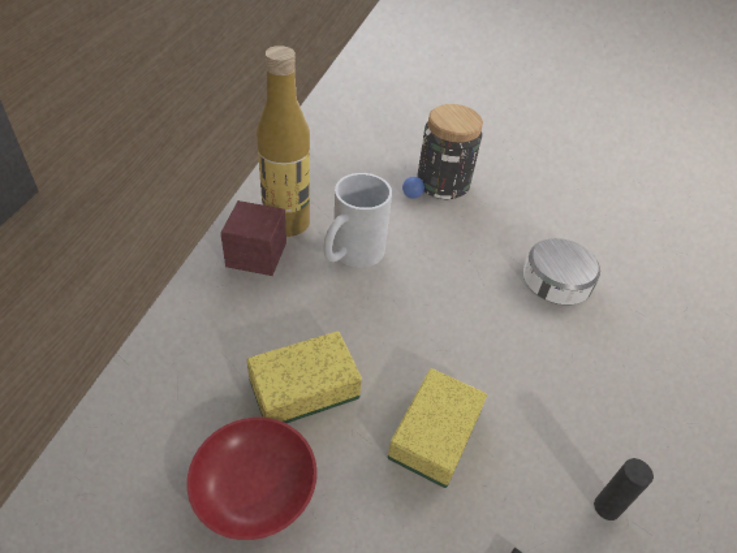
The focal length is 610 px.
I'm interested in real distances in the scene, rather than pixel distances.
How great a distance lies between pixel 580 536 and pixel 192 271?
0.494m

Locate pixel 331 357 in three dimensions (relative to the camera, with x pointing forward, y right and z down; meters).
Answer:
(0.608, -0.037, 0.080)

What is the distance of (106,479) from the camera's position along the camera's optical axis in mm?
547

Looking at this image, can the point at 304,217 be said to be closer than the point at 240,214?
No

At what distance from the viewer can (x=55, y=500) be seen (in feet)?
1.744

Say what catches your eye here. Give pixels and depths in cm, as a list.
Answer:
- cube (254, 237): 68.5 cm
- sponge (304, 377): 59.0 cm
- bottle (284, 143): 67.0 cm
- can (561, 271): 71.4 cm

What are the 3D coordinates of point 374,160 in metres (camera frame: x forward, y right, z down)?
(0.892, 0.008, -0.169)

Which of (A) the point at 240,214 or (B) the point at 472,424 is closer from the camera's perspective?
(B) the point at 472,424

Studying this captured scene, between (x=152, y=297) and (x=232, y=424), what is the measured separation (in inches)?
51.13

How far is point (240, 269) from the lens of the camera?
2.391ft

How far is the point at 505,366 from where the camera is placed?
0.660m

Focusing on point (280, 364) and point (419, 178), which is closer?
point (280, 364)

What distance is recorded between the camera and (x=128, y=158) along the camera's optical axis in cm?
218.4

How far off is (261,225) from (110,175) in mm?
1640

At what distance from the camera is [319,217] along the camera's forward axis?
2.626 ft

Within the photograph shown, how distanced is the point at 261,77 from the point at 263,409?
230.0 cm

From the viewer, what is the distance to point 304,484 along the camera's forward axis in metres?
0.542

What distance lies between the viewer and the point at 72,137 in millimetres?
2245
